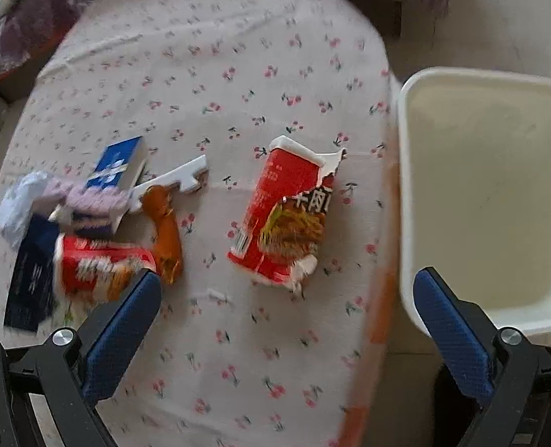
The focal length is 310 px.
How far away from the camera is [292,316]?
0.22m

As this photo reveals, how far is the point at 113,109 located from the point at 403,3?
2.138ft

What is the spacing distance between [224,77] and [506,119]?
305 millimetres

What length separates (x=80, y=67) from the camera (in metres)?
0.37

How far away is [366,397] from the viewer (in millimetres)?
206

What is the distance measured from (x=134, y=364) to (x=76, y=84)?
0.39 meters

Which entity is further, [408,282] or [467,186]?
[467,186]

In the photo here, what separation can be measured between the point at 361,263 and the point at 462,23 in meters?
0.65

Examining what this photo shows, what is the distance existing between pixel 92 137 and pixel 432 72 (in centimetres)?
37.9

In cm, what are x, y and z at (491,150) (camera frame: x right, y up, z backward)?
(26.8, 8.4, -31.2)

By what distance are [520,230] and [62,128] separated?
648 millimetres

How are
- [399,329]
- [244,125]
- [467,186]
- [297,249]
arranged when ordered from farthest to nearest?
[399,329] → [467,186] → [244,125] → [297,249]

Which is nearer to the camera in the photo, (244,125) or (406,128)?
(406,128)

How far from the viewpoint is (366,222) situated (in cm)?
21.4

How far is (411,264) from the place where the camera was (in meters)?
0.20

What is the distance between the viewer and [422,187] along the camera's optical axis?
387 mm

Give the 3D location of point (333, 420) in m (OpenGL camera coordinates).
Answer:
(0.040, -0.146, -0.193)

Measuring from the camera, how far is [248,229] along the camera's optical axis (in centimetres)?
20.0

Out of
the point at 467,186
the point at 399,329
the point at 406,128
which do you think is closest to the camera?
the point at 406,128

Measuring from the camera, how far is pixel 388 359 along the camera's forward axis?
426 millimetres

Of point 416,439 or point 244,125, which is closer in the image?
point 244,125

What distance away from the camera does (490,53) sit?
0.47 metres

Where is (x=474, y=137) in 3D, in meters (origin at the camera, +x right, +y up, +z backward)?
(0.230, 0.094, -0.298)
